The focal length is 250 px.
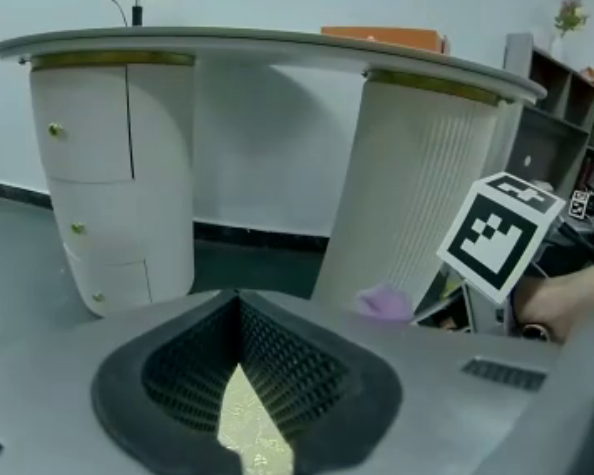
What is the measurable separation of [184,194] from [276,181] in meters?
0.40

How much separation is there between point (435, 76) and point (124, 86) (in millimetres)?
503

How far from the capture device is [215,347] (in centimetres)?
9.2

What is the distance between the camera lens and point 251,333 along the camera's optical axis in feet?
0.32

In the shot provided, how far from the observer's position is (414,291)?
1.972 feet

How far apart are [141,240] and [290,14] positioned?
76.3 cm

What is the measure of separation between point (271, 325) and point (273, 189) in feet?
2.81

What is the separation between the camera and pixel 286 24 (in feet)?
1.93

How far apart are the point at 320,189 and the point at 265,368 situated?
87.6cm

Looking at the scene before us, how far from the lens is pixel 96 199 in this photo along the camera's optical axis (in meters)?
0.39

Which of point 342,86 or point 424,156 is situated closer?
point 424,156

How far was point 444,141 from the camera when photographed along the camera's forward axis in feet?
1.29

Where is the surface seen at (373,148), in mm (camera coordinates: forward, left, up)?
(465, -151, 163)

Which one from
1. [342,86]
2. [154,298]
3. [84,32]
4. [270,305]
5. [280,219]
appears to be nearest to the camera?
[270,305]

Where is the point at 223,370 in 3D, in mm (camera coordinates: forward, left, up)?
(100, 27, -56)

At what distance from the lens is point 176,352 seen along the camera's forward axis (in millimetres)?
71

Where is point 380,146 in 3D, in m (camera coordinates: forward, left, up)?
(0.450, -0.160, 0.160)

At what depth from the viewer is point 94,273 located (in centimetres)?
49.7

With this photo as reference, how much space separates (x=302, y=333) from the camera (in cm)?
8.0

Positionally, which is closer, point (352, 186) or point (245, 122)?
point (352, 186)

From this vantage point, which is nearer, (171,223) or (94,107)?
(94,107)

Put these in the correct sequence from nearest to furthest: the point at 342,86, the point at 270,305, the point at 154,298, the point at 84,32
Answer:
the point at 270,305, the point at 84,32, the point at 154,298, the point at 342,86

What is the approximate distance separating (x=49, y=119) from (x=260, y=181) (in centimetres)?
68.6
